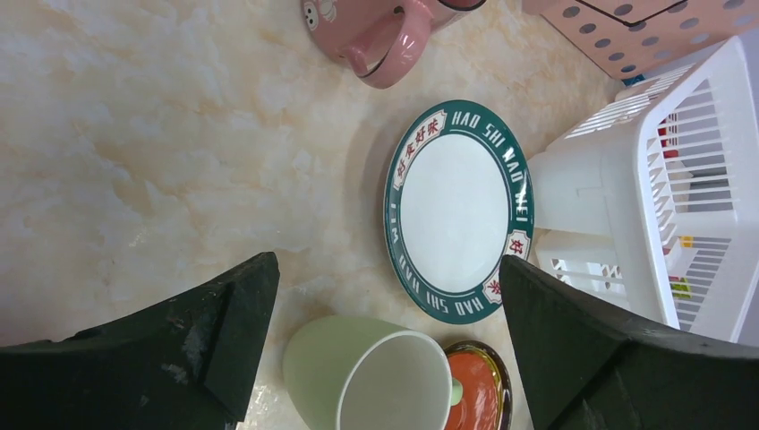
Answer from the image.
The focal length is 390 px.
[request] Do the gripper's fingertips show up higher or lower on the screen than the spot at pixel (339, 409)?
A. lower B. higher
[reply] B
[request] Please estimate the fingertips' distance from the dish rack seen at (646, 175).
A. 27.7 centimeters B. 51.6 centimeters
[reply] A
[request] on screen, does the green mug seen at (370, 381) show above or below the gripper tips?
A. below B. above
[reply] A
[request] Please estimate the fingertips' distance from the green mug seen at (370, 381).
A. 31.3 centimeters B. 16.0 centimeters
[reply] B
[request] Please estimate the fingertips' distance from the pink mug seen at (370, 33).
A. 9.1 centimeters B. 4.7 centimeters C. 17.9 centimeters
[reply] C
